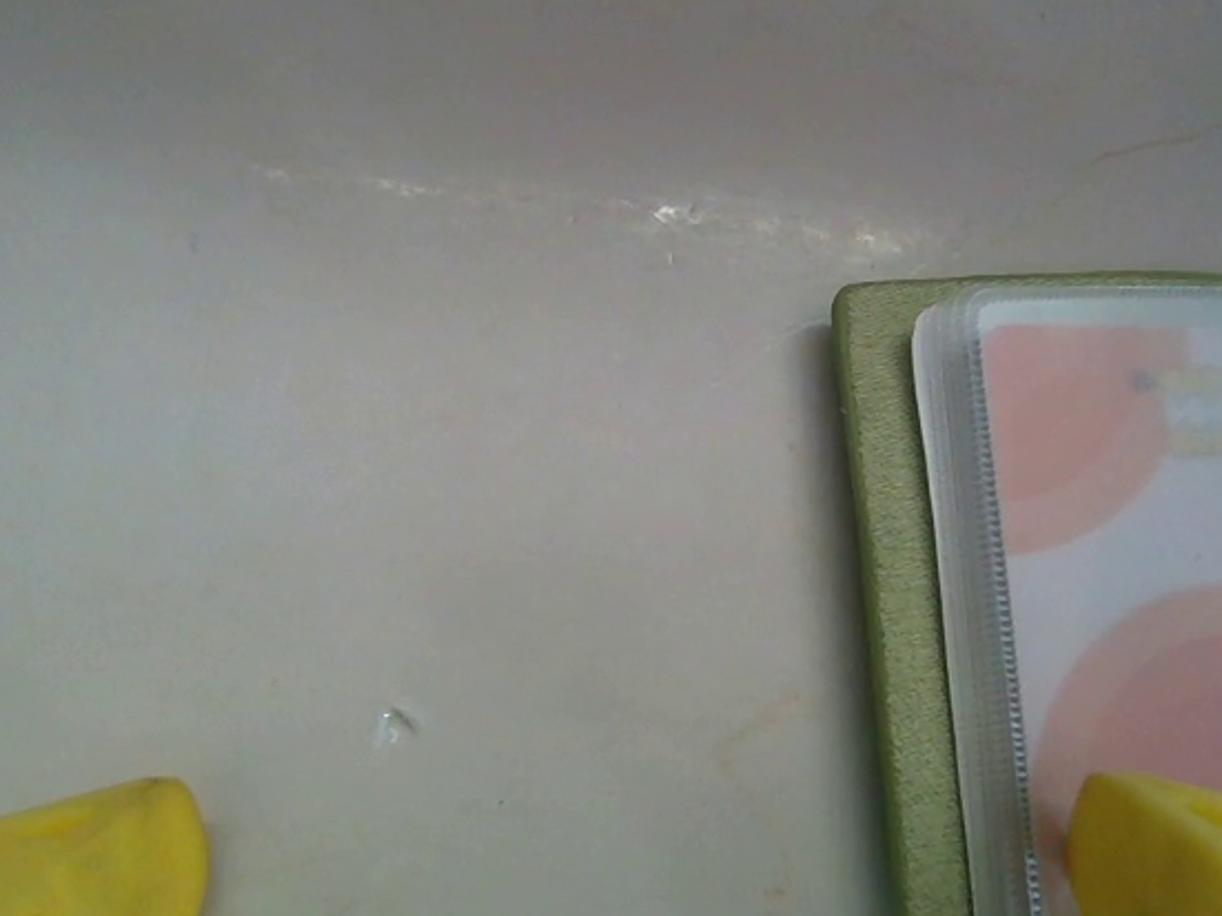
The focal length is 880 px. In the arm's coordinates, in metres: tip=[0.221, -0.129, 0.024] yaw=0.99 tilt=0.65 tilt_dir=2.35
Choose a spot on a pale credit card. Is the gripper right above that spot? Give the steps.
Pale credit card: pixel (1152, 566)
Going straight down, the gripper lands at: (617, 803)
Error right in the picture: about 0.062 m
Error up in the picture: about 0.026 m
Picture right, in the arm's axes = (cos(yaw), sin(yaw)) = (cos(0.99), sin(0.99)) = (0.549, 0.836)
Picture up, in the arm's axes = (-sin(yaw), cos(yaw)) = (-0.836, 0.549)
Move = error right * picture right + error up * picture up = 0.062 * (0.549, 0.836) + 0.026 * (-0.836, 0.549) = (0.012, 0.066) m
New position = tip + move = (0.221, -0.129) + (0.012, 0.066) = (0.233, -0.063) m
Distance to move = sqrt(0.012^2 + 0.066^2) = 0.067 m
Lined up (within 0.02 m)? 0.067 >= 0.02, so no
